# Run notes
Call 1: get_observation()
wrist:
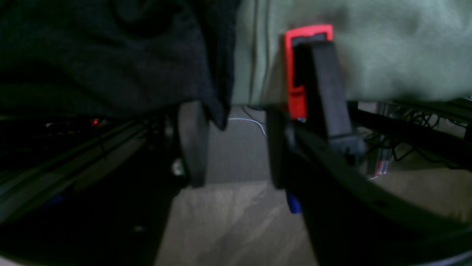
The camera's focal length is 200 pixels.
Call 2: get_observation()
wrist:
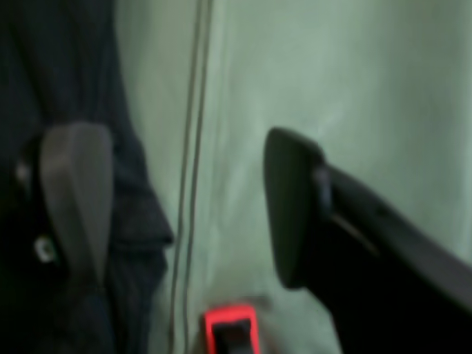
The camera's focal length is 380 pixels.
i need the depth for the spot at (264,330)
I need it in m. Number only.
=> 0.215
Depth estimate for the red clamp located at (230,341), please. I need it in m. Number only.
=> 0.196
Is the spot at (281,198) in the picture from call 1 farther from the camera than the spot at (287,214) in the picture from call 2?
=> Yes.
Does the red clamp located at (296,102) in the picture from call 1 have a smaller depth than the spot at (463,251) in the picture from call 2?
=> Yes.
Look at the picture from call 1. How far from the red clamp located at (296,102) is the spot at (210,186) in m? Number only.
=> 0.918
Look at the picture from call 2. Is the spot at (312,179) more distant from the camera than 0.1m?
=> No.
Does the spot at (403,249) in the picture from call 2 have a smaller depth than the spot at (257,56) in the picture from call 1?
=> Yes.
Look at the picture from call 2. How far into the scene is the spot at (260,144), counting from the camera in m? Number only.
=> 0.214
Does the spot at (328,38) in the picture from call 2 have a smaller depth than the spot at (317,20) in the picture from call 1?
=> No.
